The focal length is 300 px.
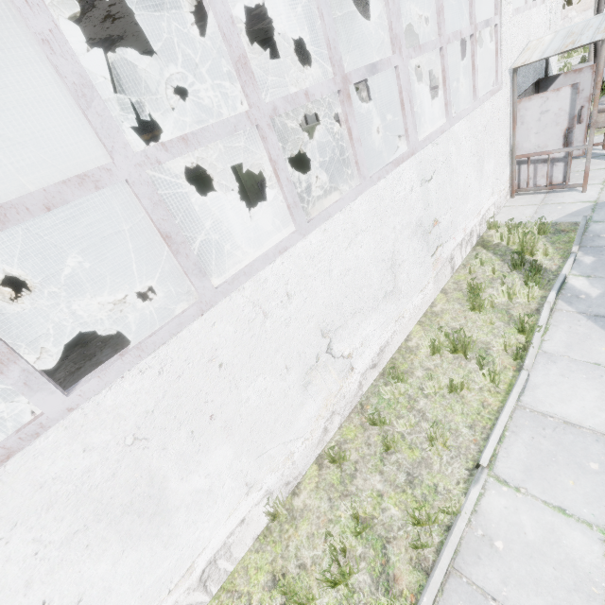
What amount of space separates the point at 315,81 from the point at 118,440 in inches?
605

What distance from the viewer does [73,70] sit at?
1.85 m

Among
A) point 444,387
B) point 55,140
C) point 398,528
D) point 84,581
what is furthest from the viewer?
point 55,140

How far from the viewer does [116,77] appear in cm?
1095

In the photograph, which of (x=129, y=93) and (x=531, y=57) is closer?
(x=531, y=57)

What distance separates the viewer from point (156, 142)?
18.3 metres

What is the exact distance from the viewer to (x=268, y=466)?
3.53m

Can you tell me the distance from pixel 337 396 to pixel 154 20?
34.3 feet

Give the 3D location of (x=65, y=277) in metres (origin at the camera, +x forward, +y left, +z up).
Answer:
(10.48, 8.20, 0.87)

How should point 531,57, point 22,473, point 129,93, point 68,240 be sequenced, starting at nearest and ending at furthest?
1. point 22,473
2. point 531,57
3. point 68,240
4. point 129,93

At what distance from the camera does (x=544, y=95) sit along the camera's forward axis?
22.7 feet

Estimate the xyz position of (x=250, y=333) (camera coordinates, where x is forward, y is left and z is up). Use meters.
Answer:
(3.05, 0.52, -0.31)

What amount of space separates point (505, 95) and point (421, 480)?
26.7ft

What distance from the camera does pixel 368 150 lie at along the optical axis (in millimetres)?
14969

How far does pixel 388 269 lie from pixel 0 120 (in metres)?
14.1

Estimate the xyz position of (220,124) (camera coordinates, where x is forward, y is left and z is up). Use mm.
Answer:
(2529, 684, 1490)

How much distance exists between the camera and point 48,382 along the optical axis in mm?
2020

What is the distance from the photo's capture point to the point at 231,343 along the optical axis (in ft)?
9.53

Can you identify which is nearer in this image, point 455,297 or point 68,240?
point 455,297

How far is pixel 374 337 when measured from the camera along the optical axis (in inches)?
184

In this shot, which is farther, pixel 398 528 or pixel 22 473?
pixel 398 528

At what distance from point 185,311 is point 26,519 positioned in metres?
1.71

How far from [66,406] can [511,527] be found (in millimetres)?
3987
